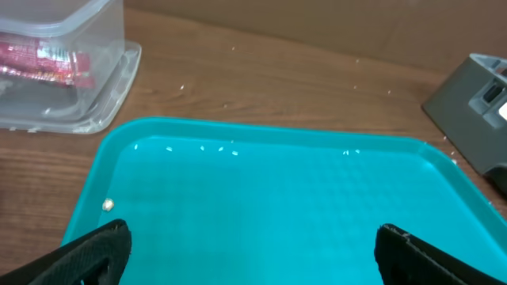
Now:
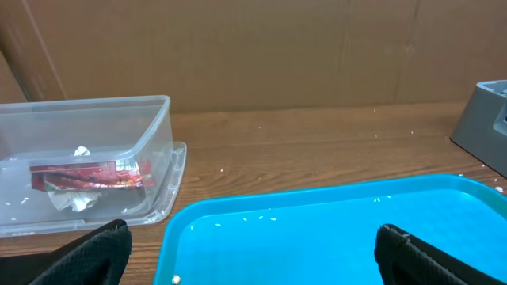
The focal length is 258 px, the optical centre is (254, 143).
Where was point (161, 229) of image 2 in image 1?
[95, 143]
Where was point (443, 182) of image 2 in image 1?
[410, 147]
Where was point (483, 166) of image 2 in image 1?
[444, 139]
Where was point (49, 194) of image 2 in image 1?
out of view
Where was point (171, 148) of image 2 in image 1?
[121, 48]
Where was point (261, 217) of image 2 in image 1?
[221, 149]
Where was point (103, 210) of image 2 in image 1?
[14, 105]
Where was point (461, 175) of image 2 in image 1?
[427, 143]
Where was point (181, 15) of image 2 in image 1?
out of view
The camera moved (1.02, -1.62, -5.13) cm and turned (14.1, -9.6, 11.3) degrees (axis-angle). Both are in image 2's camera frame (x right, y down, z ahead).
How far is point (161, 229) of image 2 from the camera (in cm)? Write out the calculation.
Same point in image 1: (95, 143)
Lens distortion: small
Corrected for the turn = (95, 143) rotated by (-14.1, 9.6, -11.3) degrees = (153, 231)
Disparity in x = 153 - 161 = -8 px, too small to triangulate
Depth by eye ≈ 31.7 cm
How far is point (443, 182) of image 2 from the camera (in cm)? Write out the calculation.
Same point in image 1: (410, 147)
Lens distortion: small
Corrected for the turn = (410, 147) rotated by (-14.1, 9.6, -11.3) degrees = (485, 176)
Disparity in x = 485 - 443 = 42 px
Pixels from centre = 485 - 254 = 231 px
Depth = (focal length × move right - pixels from centre × move ahead) / disparity = (258 × 1.02 - 231 × (-5.13)) / 42 = (263.16 - (-1185.03)) / 42 = 1448.19 / 42 = 34.5 cm
